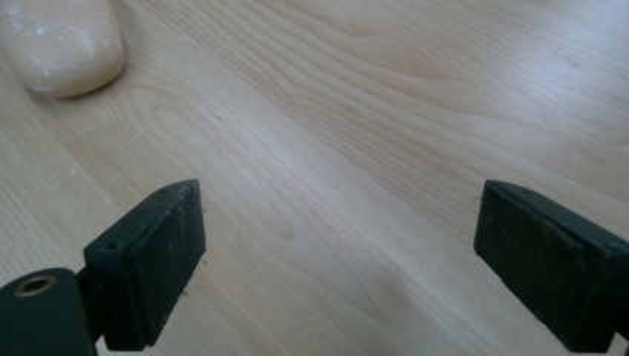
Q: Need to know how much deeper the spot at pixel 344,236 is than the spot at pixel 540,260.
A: I'd say 72 millimetres.
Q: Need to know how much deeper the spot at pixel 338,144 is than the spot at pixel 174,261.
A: I'd say 89 millimetres.
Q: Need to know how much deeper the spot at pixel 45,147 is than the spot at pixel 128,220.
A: I'd say 93 millimetres.
